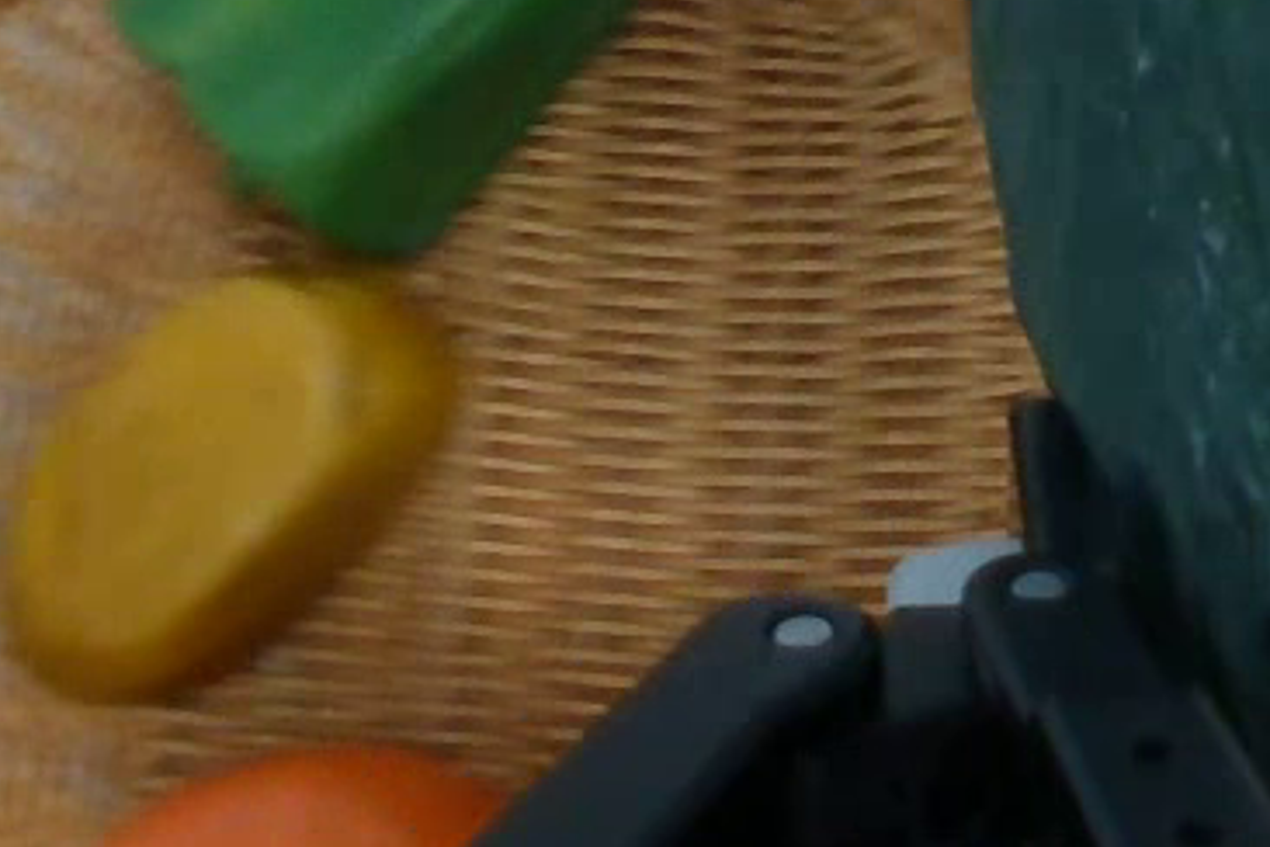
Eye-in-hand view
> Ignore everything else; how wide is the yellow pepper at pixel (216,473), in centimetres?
My estimate is 6 cm.
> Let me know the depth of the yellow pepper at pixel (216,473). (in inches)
It's 14 in away.
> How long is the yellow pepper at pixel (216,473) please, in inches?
That's around 3 in.
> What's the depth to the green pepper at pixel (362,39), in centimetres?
That's 35 cm.
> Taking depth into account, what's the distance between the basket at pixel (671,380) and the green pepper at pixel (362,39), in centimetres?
It's about 8 cm.
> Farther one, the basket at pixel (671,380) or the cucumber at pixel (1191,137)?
The basket is more distant.
